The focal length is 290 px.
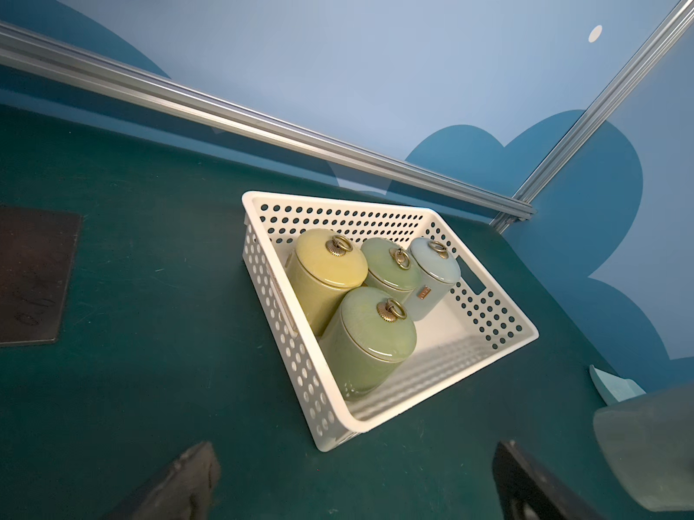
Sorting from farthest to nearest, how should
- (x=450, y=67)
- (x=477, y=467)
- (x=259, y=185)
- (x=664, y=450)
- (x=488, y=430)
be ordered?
1. (x=450, y=67)
2. (x=259, y=185)
3. (x=488, y=430)
4. (x=477, y=467)
5. (x=664, y=450)

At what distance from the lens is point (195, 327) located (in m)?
0.273

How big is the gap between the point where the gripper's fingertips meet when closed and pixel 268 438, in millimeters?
179

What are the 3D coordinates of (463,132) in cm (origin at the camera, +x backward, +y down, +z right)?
(-61.6, -24.4, 24.4)

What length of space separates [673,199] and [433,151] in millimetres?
468

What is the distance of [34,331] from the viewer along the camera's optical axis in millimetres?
219

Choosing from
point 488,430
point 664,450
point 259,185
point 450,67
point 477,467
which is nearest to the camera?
point 664,450

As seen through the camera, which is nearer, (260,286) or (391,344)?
(391,344)

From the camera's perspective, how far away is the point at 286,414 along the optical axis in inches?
9.94

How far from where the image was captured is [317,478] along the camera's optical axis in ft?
0.753

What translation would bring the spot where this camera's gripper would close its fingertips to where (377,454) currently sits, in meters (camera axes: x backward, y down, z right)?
(-0.171, 0.115, 0.026)

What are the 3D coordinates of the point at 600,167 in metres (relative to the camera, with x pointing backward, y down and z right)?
(-0.660, -0.196, 0.579)

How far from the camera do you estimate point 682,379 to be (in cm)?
51.5

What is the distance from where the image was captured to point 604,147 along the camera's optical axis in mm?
661

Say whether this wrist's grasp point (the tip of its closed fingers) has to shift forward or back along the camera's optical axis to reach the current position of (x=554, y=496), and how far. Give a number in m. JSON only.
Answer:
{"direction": "back", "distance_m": 0.031}

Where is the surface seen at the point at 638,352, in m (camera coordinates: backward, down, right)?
(-0.570, 0.178, 0.601)

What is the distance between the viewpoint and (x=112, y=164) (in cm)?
37.1

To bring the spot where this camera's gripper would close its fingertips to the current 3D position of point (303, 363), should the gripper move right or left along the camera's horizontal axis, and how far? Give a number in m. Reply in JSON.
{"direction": "left", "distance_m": 0.039}

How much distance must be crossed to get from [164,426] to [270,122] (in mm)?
374

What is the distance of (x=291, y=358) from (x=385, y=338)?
8.8 cm

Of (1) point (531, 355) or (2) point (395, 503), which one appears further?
(1) point (531, 355)

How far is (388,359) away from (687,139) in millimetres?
750

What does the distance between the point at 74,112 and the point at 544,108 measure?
2.693 ft

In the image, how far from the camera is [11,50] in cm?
32.0

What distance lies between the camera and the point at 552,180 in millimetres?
743

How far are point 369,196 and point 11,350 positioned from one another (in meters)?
0.530
